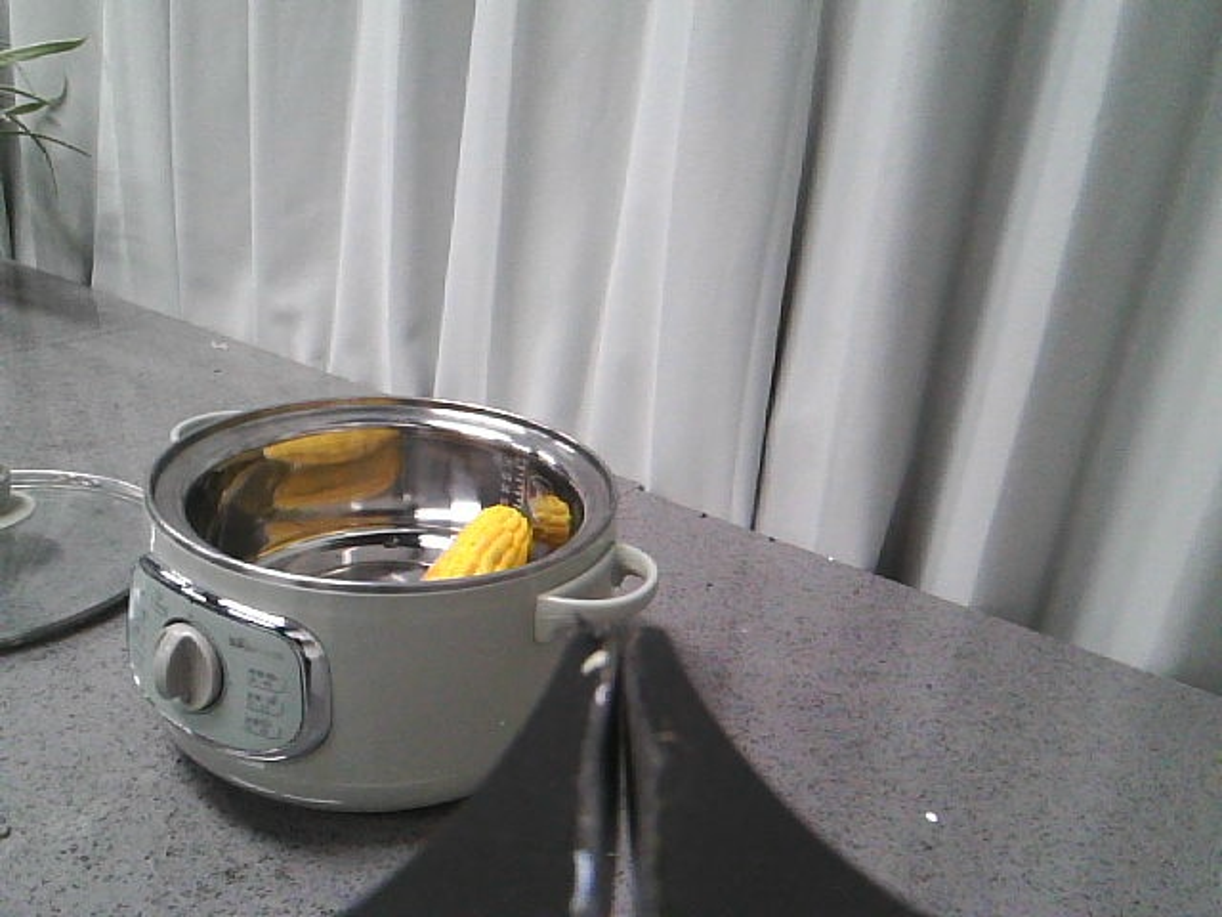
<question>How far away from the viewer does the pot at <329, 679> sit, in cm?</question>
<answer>39.9 cm</answer>
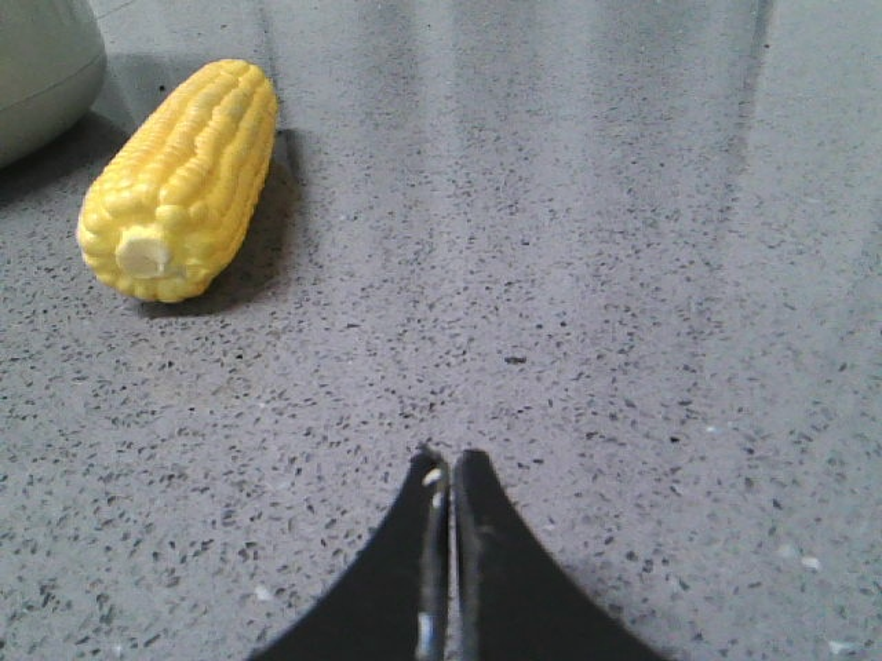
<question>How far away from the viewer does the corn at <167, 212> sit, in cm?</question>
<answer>20.5 cm</answer>
